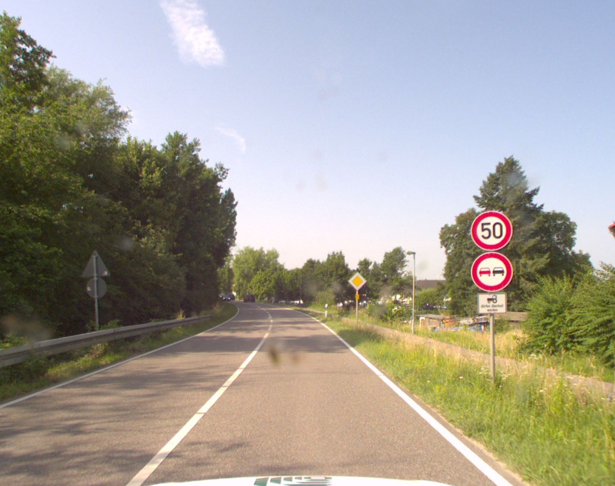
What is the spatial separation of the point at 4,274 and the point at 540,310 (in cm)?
1783

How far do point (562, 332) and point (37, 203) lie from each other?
2231 cm

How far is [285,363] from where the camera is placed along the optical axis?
452 inches

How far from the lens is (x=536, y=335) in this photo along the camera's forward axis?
14.8 meters

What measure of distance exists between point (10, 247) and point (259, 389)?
14120 millimetres

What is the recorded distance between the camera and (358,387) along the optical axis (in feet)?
27.2

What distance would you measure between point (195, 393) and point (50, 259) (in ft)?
43.2

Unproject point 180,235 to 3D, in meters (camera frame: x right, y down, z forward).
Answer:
(-10.91, -0.56, 40.26)

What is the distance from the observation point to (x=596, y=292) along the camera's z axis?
40.4 feet

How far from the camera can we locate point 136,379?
9.23m

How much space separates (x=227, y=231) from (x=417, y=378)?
6306 centimetres

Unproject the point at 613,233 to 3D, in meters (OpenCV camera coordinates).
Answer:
(22.10, -0.50, 36.19)

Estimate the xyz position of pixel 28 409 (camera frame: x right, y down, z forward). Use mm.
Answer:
(-4070, 2387, 6563)

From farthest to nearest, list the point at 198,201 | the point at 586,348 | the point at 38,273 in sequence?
the point at 198,201 > the point at 38,273 > the point at 586,348

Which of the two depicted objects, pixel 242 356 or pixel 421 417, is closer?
pixel 421 417

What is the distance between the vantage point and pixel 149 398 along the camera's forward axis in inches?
286

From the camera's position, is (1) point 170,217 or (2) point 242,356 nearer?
(2) point 242,356

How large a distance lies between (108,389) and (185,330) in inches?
511

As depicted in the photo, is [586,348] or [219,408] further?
[586,348]

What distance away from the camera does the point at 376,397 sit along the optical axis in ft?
24.5

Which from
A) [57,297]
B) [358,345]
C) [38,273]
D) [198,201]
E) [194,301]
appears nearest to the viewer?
[358,345]

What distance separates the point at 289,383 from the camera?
28.7ft

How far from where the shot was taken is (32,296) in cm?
1862
